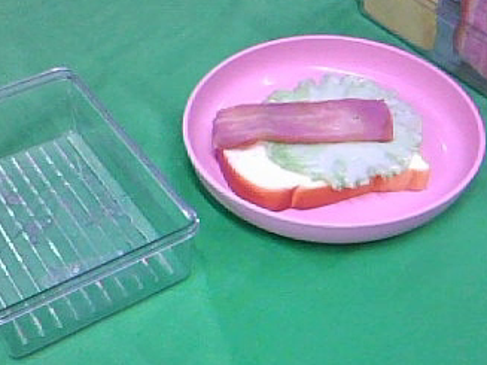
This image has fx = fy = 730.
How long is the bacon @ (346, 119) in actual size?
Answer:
~12.5 centimetres.
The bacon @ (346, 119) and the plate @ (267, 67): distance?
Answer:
~9.9 centimetres.
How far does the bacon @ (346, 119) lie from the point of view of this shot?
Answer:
~51.5 centimetres.
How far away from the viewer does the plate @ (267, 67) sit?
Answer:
~58.0 centimetres.
